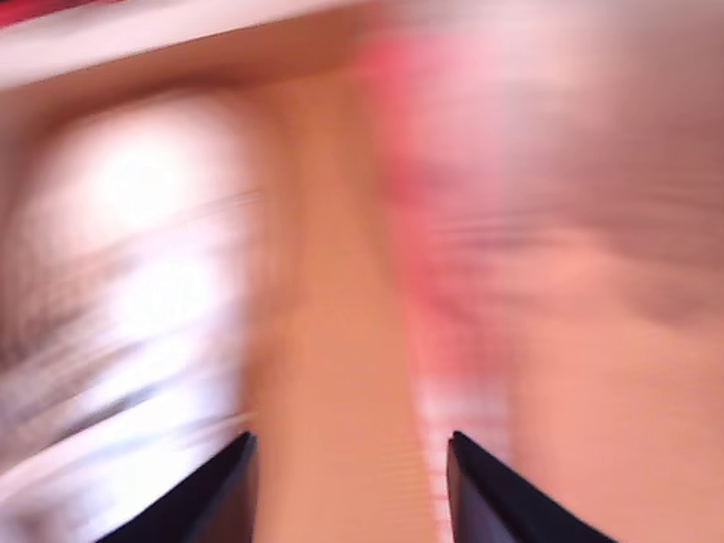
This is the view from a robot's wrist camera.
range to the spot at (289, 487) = 31.6 centimeters
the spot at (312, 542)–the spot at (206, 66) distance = 21.6 centimeters
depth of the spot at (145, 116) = 32.6 centimeters
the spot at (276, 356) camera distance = 32.1 centimeters
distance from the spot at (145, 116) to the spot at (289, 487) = 18.6 centimeters
